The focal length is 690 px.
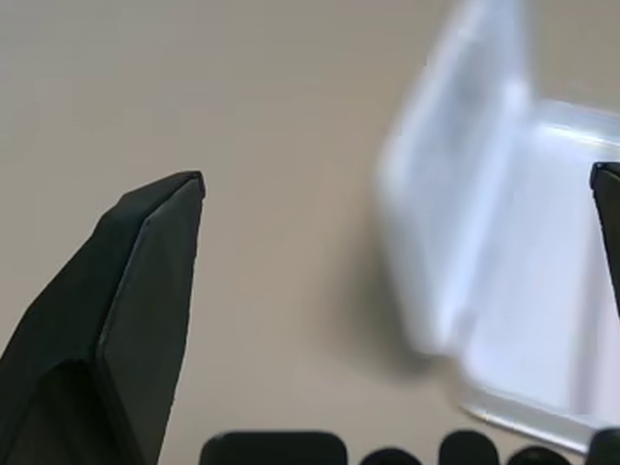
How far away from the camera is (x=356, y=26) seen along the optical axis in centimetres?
44.0

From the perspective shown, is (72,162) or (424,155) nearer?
(424,155)

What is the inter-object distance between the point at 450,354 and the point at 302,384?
56 millimetres

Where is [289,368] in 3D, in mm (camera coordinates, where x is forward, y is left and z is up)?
(255, 7, -49)

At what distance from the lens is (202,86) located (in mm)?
385

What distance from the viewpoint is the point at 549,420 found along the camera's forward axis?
23.6 cm

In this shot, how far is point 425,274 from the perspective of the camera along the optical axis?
0.224 m

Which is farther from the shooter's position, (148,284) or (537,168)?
(537,168)

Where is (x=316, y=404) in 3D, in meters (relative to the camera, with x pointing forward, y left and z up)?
(0.245, -0.002, -0.059)

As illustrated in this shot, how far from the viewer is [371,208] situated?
317mm

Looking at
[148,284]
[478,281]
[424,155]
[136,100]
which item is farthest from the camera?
[136,100]

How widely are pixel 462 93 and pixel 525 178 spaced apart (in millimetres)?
103

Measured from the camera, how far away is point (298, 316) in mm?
272

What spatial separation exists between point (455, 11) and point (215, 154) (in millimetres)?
224

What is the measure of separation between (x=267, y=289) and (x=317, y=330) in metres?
0.028

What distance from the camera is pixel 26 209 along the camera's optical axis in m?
0.310

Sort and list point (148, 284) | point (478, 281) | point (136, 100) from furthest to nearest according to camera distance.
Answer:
point (136, 100) → point (478, 281) → point (148, 284)

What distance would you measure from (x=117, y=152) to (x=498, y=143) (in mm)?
184

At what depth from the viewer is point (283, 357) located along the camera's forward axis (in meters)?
0.258

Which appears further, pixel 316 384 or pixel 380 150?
pixel 380 150

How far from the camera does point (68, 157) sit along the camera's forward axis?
33.6 cm

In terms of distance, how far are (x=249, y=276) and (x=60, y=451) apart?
20.6 cm

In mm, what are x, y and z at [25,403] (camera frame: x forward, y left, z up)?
(75, 29, -18)
